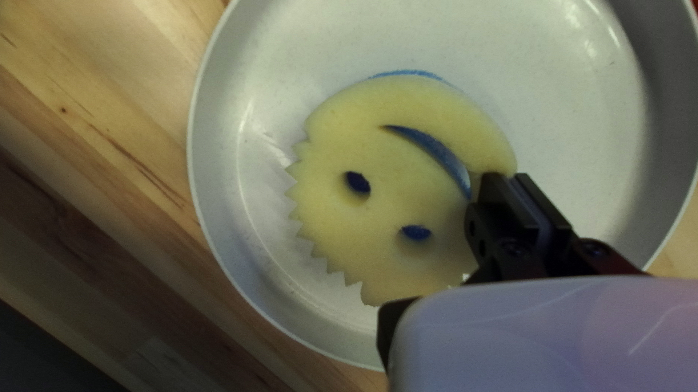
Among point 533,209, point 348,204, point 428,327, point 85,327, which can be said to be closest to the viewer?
point 428,327

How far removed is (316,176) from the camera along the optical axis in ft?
0.549

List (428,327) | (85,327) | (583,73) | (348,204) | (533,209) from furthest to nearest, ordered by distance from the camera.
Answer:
(85,327) → (583,73) → (348,204) → (533,209) → (428,327)

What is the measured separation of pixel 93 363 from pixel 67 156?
0.140 meters

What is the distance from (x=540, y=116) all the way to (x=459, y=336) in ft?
0.557

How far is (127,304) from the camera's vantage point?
238mm

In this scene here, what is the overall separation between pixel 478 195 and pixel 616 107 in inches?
4.26

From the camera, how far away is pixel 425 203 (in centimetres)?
16.2

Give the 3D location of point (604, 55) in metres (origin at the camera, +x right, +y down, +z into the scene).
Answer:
(0.127, -0.073, 0.192)

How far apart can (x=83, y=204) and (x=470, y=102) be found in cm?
20.8

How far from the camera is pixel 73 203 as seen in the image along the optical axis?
0.699 ft

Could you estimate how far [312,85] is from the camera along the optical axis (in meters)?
0.192

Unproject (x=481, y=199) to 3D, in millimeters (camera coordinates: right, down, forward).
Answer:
(52, -1, 153)

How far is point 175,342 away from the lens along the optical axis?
0.817 ft

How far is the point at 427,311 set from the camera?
0.074 metres

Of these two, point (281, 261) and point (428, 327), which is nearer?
point (428, 327)

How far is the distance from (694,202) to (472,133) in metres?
0.179

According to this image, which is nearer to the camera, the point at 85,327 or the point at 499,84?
the point at 499,84

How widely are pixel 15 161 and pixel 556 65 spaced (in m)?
0.284

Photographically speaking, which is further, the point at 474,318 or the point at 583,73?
the point at 583,73

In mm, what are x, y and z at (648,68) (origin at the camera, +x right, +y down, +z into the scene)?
(149, -67, 193)

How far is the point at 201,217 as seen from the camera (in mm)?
191

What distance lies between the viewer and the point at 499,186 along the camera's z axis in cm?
13.8
